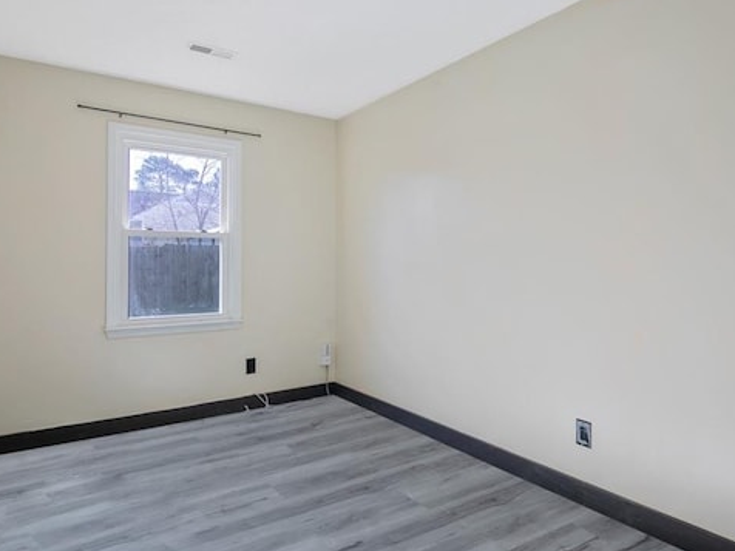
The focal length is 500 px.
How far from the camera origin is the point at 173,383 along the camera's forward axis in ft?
12.0

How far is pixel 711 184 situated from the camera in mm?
1881

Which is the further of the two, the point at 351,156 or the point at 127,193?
the point at 351,156

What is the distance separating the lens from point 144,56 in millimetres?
3063

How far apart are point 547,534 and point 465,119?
2248 millimetres

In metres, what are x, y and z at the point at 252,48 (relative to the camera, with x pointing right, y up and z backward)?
(-0.65, 1.29, -2.93)

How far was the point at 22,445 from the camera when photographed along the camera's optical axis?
10.2ft

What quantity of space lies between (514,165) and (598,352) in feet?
3.51

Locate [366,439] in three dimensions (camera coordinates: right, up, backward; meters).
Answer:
(0.00, -1.07, -3.27)

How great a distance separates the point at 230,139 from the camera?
387 centimetres

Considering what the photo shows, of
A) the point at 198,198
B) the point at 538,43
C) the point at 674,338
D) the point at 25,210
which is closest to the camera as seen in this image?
the point at 674,338

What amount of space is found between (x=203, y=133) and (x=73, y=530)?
264 cm

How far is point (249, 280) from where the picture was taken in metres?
3.97

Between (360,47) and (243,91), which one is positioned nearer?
(360,47)

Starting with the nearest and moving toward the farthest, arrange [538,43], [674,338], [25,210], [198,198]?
[674,338]
[538,43]
[25,210]
[198,198]

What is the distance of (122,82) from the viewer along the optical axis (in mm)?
3455

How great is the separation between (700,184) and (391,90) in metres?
2.24

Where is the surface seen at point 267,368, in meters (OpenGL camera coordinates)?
(-0.80, -0.75, -4.06)

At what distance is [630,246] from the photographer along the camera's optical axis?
2.15 meters

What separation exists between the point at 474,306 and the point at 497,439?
77 cm

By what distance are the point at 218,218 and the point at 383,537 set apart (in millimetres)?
2654

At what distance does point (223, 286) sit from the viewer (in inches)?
154
